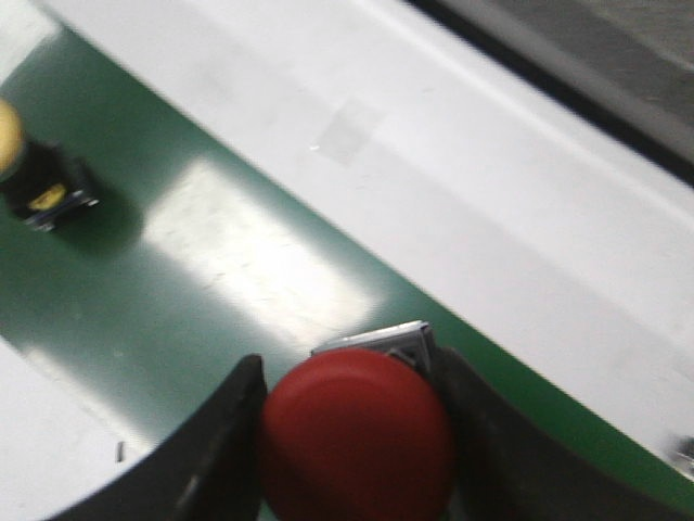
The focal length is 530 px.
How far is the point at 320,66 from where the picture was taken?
38 cm
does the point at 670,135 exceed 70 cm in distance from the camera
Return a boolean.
False
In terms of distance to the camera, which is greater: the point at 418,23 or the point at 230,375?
The point at 418,23
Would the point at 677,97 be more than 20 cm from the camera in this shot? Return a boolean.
True
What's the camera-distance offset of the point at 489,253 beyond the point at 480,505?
27 cm
